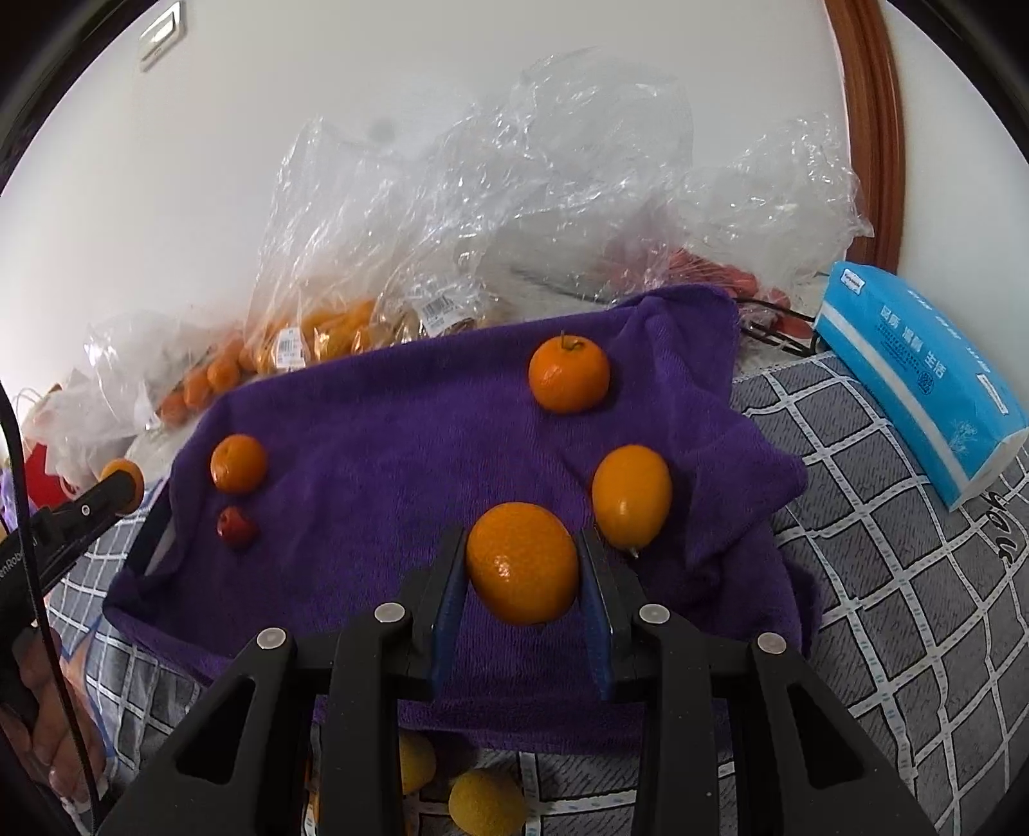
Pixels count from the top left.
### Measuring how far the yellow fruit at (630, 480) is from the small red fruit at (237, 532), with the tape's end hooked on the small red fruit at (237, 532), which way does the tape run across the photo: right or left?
right

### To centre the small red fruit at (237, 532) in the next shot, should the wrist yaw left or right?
left

